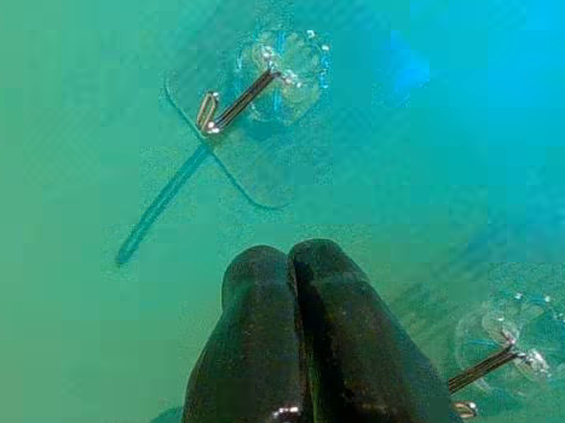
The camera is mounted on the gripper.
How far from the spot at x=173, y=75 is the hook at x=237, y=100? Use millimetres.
Roughly 22 mm.
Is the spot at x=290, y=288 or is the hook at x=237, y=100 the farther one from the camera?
The hook at x=237, y=100.
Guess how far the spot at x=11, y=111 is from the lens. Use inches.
Roughly 6.3 in.
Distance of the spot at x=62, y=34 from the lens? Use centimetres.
Roughly 15.3 cm.
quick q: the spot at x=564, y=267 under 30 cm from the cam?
Yes.
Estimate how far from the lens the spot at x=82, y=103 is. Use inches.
Roughly 5.9 in.
